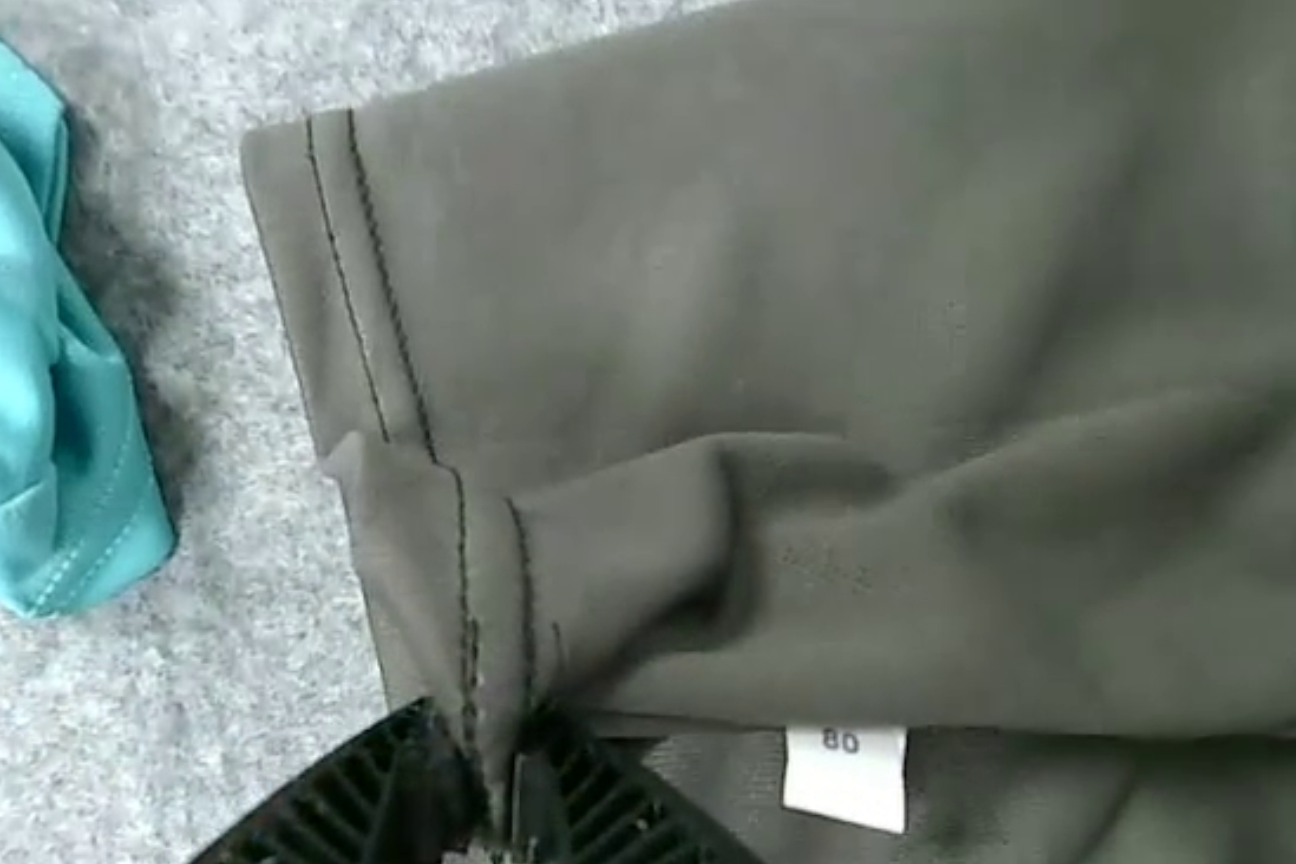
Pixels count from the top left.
**Question:** Quick one: is the white tag under 3 cm wide?
**Answer:** Yes

**Question:** Checking: how far is the olive fabric located at (789, 362) from the white tag located at (846, 775)?
**Answer:** ~6.2 cm

**Question:** From this vantage point, how far off is the olive fabric located at (789, 362)?
**Answer:** 16.2 cm.

**Question:** what is distance of the white tag to the camera
**Answer:** Roughly 15.8 cm.

